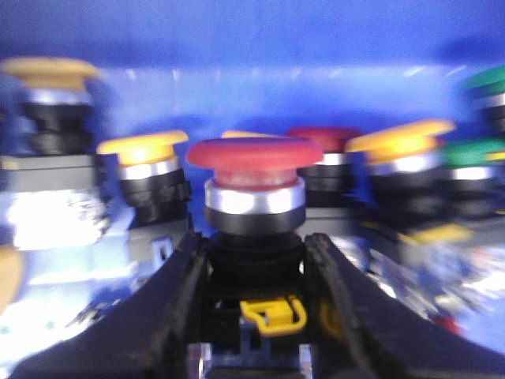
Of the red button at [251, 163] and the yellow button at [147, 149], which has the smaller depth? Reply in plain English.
The red button is closer to the camera.
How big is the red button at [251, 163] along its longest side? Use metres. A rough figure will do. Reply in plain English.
About 0.03 m, I think.
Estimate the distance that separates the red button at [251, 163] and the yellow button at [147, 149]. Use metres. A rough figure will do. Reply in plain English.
Estimated: 0.08 m.
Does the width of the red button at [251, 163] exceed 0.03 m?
No
